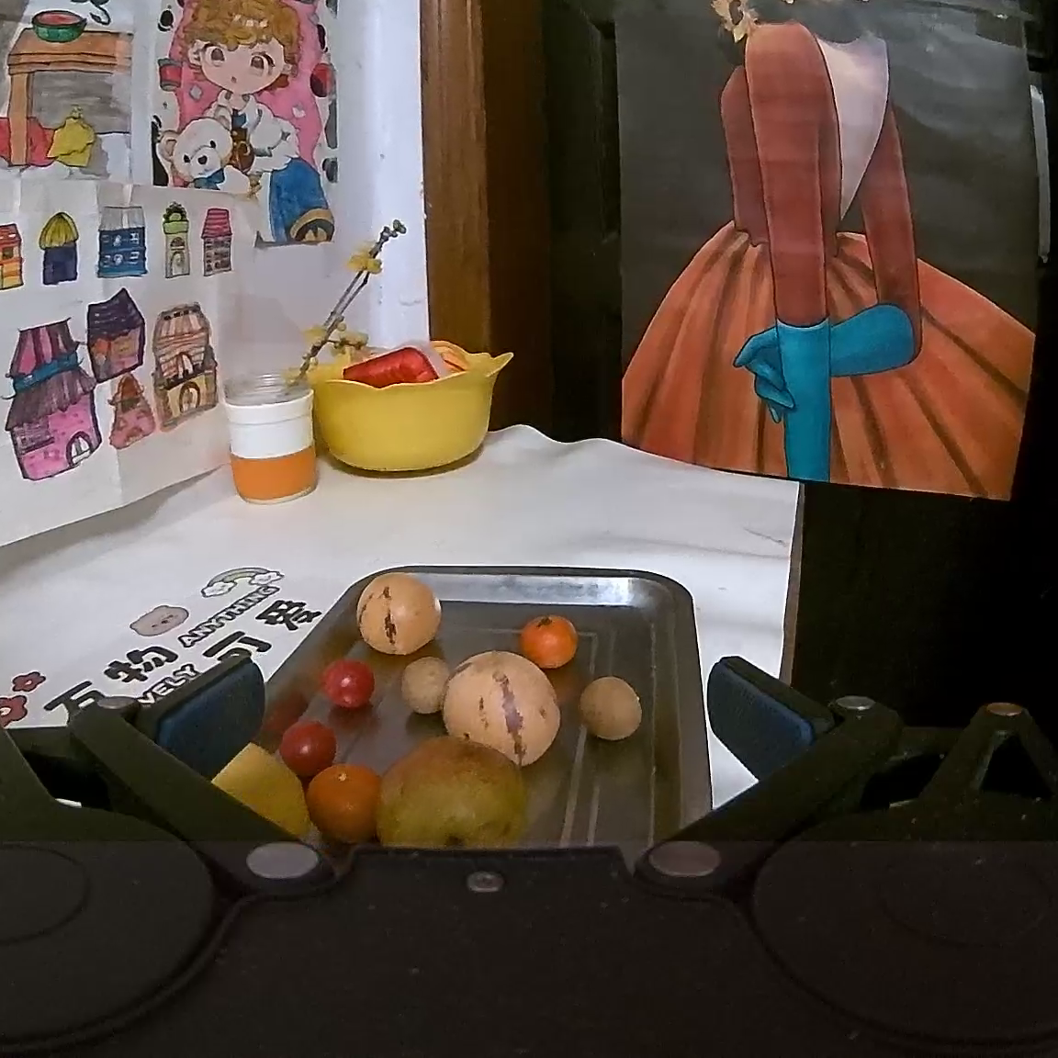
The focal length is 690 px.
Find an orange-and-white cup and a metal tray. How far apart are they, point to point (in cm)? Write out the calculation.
Orange-and-white cup: pixel (271, 417), depth ≈ 56.7 cm
Metal tray: pixel (627, 794), depth ≈ 24.9 cm
Gap across the image ≈ 30.3 cm
Depth gap = 56.7 - 24.9 = 31.8 cm
Distance = √(gap across the image² + depth gap²) = √(30.3² + 31.8²) = 43.9 cm
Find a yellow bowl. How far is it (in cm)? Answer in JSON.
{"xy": [409, 425], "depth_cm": 61.5}
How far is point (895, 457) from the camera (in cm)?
81.8
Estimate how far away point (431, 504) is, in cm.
58.5
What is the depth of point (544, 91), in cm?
82.0
